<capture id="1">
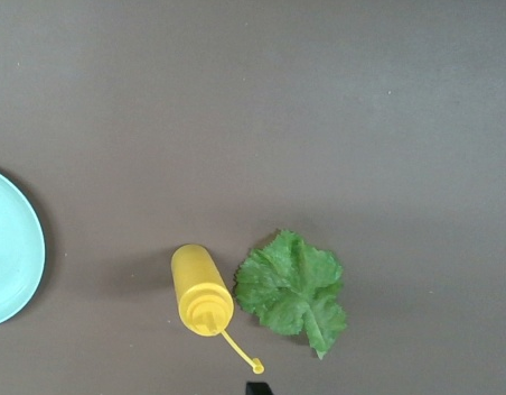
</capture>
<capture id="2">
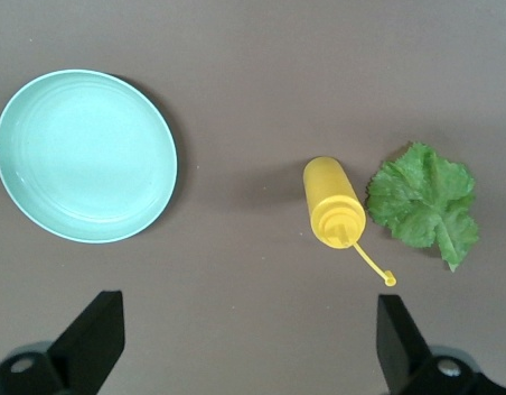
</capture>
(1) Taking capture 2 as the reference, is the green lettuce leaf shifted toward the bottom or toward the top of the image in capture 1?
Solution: toward the bottom
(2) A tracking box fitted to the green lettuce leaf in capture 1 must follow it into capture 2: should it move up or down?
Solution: up
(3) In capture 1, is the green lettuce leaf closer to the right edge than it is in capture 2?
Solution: no
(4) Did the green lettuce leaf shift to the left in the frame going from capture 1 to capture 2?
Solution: no
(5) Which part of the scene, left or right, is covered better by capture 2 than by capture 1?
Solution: left
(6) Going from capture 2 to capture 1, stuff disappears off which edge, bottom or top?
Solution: bottom
